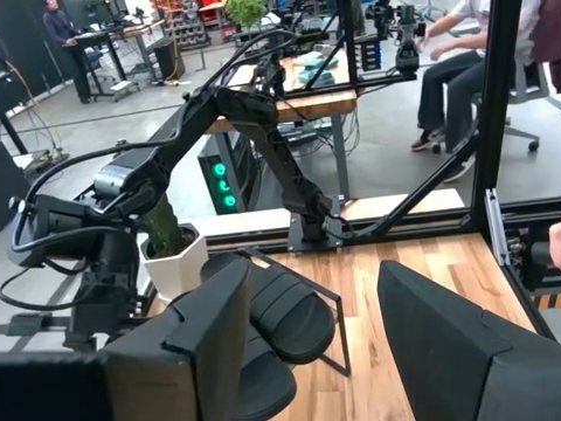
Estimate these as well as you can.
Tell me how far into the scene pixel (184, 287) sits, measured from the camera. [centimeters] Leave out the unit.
77.1
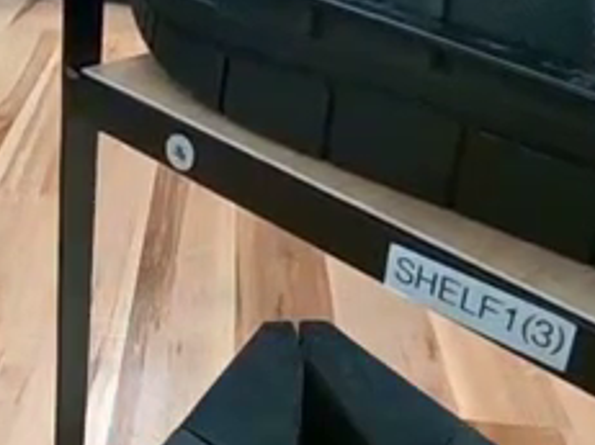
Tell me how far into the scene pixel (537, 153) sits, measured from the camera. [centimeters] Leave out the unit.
13.5
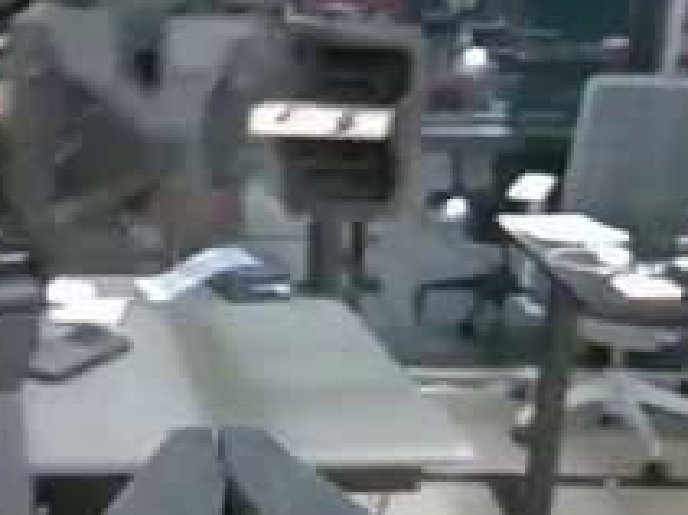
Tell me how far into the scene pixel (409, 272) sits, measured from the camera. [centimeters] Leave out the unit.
418.0
